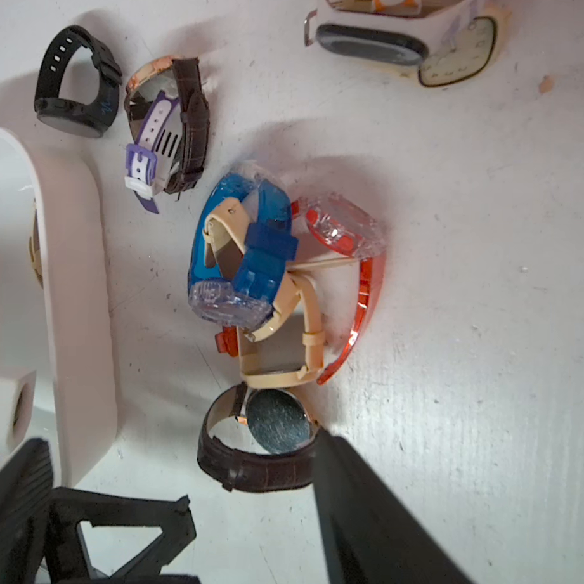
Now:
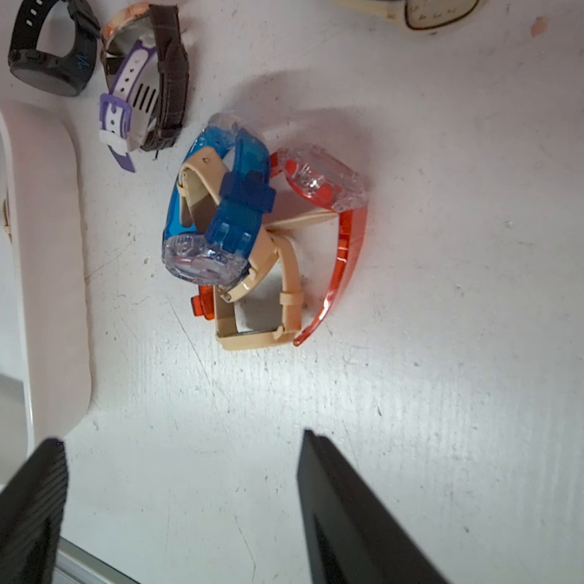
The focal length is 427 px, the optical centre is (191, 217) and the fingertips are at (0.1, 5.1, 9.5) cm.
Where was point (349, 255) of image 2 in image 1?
[370, 299]
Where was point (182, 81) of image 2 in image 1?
[203, 128]
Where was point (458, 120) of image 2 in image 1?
[471, 170]
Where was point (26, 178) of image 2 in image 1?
[54, 222]
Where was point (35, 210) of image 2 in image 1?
[63, 253]
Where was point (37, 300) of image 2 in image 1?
[66, 340]
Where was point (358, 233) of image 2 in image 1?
[378, 278]
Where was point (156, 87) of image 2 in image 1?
[178, 133]
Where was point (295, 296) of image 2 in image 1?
[317, 336]
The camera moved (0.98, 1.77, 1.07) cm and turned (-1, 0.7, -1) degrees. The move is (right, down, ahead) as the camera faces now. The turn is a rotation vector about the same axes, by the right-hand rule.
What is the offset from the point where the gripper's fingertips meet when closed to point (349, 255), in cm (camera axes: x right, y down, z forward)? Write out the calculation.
Same point in image 1: (370, 299)
Lens distortion: small, but non-square pixels can throw off triangulation
Depth by eye ≈ 20.3 cm
Right of the camera = (x - centre x) · depth / focal length = (349 - 191) · 20.3 / 427 = 7.5 cm
Down from the camera = (y - centre y) · depth / focal length = (255 - 217) · 20.3 / 427 = 1.8 cm
From the fingertips = (right, down, depth) - fingertips = (7.5, 1.8, 20.3) - (0.1, 5.1, 9.5) = (7.4, -3.3, 10.8) cm
If I closed now, would that point be between the fingertips? no
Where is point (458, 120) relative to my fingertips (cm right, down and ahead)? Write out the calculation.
Same point in image 1: (471, 170)
Lens distortion: small, but non-square pixels can throw off triangulation
Depth by eye ≈ 18.4 cm
Right of the camera ≈ 11.6 cm
Down from the camera ≈ -3.9 cm
From the fingertips = (right, down, depth) - fingertips = (11.6, -3.9, 18.4) - (0.1, 5.1, 9.5) = (11.5, -9.0, 8.9) cm
If I closed now, would that point be between the fingertips? no
